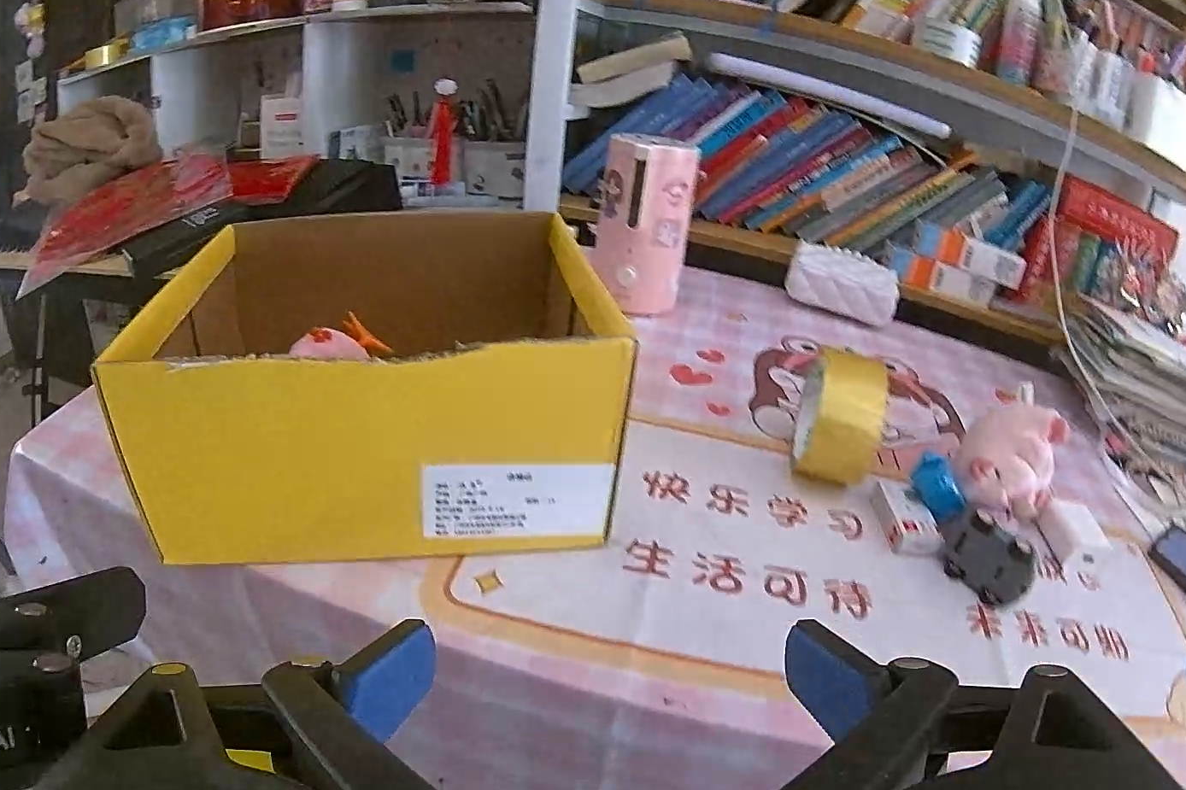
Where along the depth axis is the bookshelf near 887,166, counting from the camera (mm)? Maybe 668 mm.
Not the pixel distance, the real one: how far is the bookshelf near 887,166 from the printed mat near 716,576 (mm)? It's about 629 mm.
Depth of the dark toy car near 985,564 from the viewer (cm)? Its depth is about 31.6 cm.
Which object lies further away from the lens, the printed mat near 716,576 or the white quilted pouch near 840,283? My answer is the white quilted pouch.
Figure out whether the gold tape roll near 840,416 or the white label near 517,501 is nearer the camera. The closer one is the white label.
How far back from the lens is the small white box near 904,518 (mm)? Around 351 mm.
